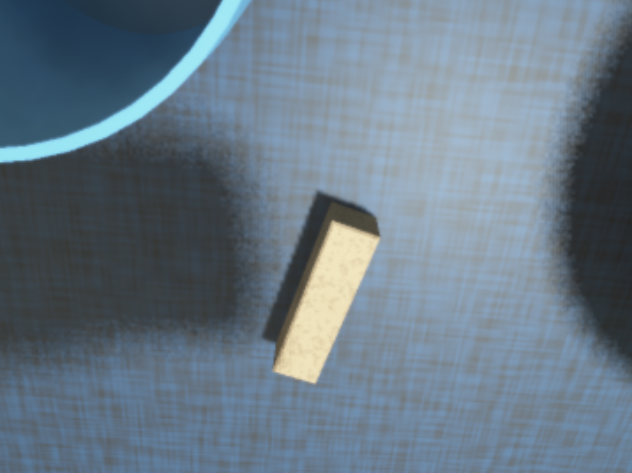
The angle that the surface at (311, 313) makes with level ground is 0°.
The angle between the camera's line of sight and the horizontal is 67°.
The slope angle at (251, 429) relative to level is 0°.
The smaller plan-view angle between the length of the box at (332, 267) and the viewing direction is 18°.
